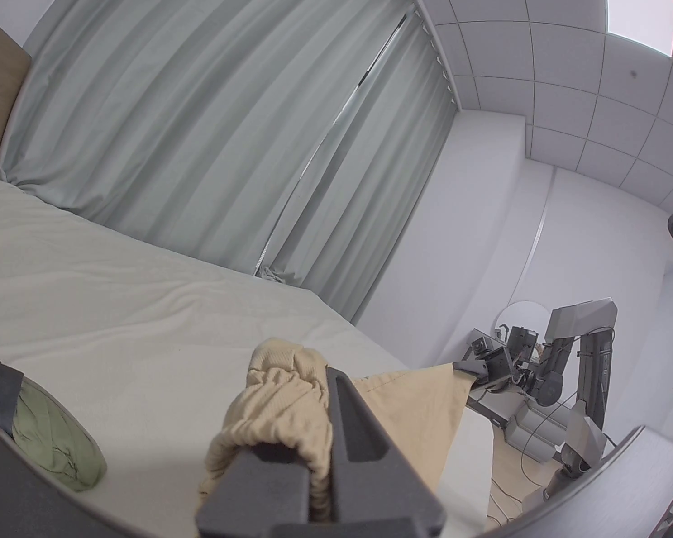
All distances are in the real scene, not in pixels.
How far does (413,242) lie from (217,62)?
7.068 feet

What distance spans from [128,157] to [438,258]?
241.1cm

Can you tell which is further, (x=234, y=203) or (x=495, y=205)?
(x=495, y=205)

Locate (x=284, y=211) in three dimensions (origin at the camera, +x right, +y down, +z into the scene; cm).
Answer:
(-31.0, -34.5, 135.2)

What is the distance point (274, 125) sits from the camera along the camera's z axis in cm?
105.5

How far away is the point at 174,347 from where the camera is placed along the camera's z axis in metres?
0.45

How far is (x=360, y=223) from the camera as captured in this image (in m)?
1.93

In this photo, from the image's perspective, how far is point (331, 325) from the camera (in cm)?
128.5

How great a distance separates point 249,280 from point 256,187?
512 millimetres

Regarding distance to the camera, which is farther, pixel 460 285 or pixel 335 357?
pixel 460 285

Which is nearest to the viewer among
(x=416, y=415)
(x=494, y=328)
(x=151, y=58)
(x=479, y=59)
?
(x=416, y=415)

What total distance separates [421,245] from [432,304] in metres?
0.59

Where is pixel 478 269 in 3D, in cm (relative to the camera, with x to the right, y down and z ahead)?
(138.6, 2.2, 212.9)

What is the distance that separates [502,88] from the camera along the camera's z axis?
1689 millimetres

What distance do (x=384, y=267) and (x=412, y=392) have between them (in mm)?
2186

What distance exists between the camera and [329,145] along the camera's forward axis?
134.4 cm

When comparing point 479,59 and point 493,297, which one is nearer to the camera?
point 479,59

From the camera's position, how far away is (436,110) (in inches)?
77.71

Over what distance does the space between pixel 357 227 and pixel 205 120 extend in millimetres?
1356

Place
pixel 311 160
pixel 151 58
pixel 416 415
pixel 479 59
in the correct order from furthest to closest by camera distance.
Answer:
1. pixel 479 59
2. pixel 311 160
3. pixel 151 58
4. pixel 416 415

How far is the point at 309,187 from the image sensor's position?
137.6 centimetres

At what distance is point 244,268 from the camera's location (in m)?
1.34

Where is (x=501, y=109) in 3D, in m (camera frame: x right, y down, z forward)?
(1.883, -1.712, 1.967)
